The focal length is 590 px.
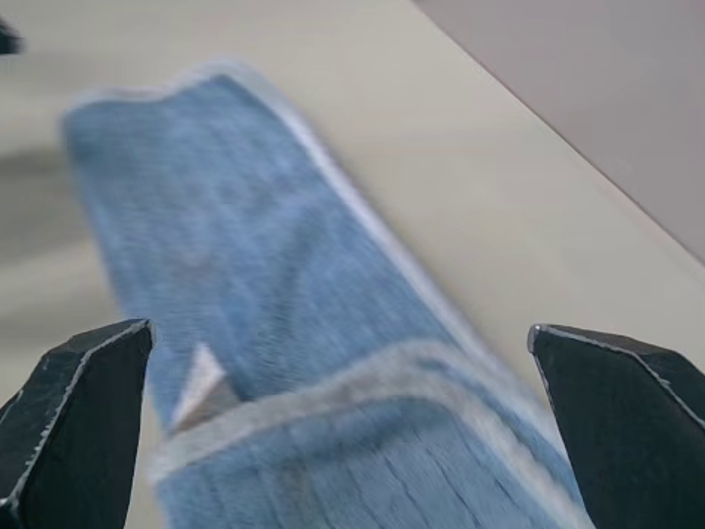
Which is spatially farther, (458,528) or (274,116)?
(274,116)

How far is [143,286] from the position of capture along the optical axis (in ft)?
0.731

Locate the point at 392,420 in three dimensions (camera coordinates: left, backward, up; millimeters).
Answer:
(-13, -195, -52)

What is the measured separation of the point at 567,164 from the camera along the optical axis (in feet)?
0.989

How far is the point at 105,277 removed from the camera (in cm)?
22.4

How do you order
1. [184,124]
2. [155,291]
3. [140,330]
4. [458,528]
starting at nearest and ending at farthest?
[140,330], [458,528], [155,291], [184,124]

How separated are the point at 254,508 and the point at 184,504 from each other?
2.1 centimetres

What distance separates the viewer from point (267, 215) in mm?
251

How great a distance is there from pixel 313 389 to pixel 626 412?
0.433 ft

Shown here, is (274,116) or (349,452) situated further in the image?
(274,116)

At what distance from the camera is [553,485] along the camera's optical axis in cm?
18.8

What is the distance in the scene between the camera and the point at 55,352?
0.241 ft

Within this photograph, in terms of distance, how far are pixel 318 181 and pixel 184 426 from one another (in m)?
0.128

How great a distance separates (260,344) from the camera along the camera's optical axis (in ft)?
0.689

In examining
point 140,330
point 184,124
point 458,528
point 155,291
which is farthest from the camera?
point 184,124

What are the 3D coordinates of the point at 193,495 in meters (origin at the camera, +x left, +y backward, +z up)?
(0.048, -0.173, -0.070)

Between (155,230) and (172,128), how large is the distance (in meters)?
0.068

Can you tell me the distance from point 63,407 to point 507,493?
0.153 m

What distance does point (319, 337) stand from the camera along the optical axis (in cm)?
21.5

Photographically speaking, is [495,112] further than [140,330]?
Yes

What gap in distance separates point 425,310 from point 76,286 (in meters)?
0.135

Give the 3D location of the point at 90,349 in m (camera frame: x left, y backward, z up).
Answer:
(0.035, -0.075, -0.011)

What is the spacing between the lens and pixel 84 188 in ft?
0.835
